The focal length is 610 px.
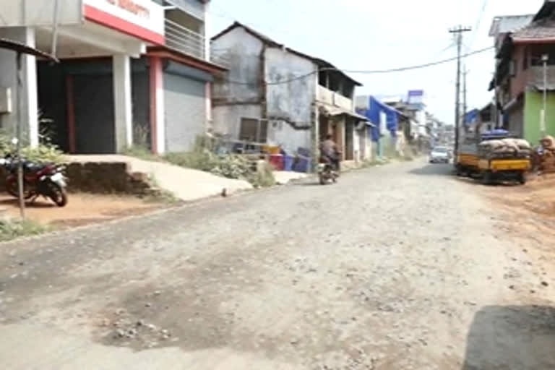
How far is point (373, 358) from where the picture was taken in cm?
406

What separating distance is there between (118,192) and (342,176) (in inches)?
556

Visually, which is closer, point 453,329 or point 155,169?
point 453,329

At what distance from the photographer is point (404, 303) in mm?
5266

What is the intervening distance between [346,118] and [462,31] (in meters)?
18.3

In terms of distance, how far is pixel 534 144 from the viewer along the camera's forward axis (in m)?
27.2

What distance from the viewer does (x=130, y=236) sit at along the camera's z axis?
8.73 metres

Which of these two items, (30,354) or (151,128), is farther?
(151,128)

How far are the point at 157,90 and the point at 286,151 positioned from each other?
11.4 metres

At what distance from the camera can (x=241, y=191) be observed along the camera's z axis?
688 inches

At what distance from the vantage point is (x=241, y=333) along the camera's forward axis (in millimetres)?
4523

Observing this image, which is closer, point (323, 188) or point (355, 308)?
point (355, 308)

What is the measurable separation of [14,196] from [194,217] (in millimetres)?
3799

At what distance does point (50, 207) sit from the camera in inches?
460

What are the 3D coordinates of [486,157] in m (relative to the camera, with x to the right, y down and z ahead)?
(7.35, -0.98, 21.38)

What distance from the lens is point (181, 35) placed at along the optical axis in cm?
2395

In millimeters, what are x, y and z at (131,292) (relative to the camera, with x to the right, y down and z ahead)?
(-1335, 984, 5578)

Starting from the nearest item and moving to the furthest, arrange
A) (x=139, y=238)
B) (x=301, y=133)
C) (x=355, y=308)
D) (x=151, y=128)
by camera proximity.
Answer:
(x=355, y=308)
(x=139, y=238)
(x=151, y=128)
(x=301, y=133)

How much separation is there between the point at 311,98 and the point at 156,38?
42.3ft

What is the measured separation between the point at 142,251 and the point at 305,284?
254cm

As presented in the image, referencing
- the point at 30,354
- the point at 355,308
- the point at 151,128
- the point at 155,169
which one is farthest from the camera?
the point at 151,128

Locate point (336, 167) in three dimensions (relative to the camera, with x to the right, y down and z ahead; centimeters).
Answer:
(199, -60, 2055)

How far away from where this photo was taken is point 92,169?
45.4ft
